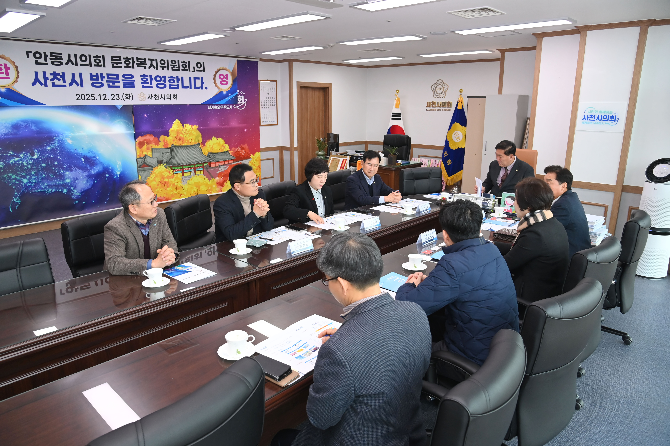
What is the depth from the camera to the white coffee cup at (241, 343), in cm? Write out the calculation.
Opposite edges: (225, 338), (255, 338)
Real span across the line of sight ≈ 12.2 cm
Apparent span = 255 - 225 = 30 px
Focal length ≈ 450 px
Distance from the camera = focal length * real span / apparent span = 450 * 12.2 / 30 = 183.0 cm
